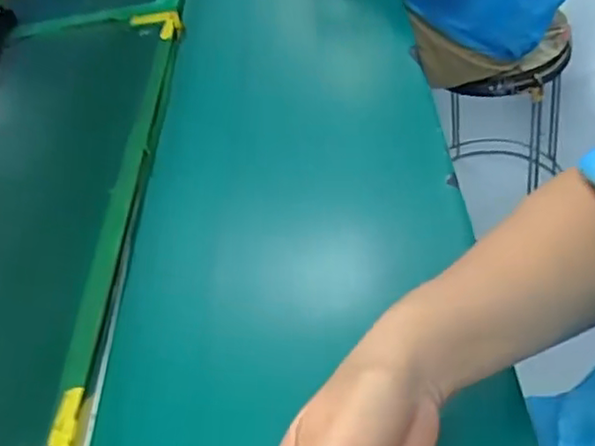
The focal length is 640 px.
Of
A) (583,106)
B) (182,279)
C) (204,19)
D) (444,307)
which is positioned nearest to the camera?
(444,307)

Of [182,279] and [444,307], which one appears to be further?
[182,279]

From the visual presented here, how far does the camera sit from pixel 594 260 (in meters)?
0.360

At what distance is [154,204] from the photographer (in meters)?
1.084

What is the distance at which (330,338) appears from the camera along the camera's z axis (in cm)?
126.9

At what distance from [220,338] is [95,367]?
73.2cm

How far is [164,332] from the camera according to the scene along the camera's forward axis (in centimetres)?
118.2

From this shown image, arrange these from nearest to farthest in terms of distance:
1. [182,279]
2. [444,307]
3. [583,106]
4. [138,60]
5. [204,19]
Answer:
[444,307], [138,60], [204,19], [182,279], [583,106]

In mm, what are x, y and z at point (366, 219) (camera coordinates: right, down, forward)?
(126, -6, 1165)

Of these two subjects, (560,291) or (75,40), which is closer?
(560,291)

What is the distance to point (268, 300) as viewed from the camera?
1.230 m

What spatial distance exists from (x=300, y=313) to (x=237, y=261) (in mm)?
167

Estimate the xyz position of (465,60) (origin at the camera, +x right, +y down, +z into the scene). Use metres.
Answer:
(0.274, -0.264, 1.020)

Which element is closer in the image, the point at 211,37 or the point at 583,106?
the point at 211,37

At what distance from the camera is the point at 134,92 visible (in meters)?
0.792

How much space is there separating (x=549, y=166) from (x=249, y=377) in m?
0.859

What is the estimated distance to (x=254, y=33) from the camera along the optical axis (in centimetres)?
94.3

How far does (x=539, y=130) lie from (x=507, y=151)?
0.459ft

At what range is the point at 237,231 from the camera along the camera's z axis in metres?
1.168

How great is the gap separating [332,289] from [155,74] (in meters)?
0.606

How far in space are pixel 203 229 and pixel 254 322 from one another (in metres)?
0.215

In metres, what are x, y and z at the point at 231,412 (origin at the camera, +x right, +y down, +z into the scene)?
(-0.121, 0.351, 1.212)

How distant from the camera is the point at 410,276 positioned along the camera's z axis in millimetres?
1227
